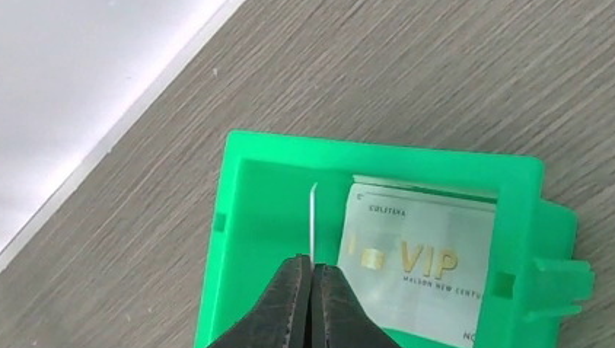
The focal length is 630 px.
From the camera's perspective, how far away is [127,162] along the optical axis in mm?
408

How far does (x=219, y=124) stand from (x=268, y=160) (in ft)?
0.46

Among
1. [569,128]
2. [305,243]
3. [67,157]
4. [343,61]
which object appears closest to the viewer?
[569,128]

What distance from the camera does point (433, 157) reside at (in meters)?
0.19

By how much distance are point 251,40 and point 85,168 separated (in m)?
0.17

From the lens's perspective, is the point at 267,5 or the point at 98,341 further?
the point at 98,341

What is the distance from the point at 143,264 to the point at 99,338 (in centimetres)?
6.3

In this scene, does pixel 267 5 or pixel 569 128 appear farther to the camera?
pixel 267 5

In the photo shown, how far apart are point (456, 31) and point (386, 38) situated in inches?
1.39

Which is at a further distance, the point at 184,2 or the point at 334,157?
the point at 184,2

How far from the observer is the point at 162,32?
0.39 metres

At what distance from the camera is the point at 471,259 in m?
0.24

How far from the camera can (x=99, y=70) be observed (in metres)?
0.40

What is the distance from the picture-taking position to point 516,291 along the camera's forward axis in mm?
165

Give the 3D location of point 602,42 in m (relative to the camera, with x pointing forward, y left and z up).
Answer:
(0.238, -0.111, 0.049)

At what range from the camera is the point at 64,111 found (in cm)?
41.7

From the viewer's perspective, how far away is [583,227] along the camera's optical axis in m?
0.23

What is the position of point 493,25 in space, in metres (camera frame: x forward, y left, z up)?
(0.266, -0.078, 0.062)

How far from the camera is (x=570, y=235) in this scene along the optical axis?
225 millimetres

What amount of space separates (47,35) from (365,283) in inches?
9.10

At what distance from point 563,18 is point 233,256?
15.8cm

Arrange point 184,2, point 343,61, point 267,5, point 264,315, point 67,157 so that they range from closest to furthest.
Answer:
point 264,315
point 343,61
point 267,5
point 184,2
point 67,157

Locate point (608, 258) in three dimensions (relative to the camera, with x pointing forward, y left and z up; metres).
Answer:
(0.225, -0.110, -0.031)
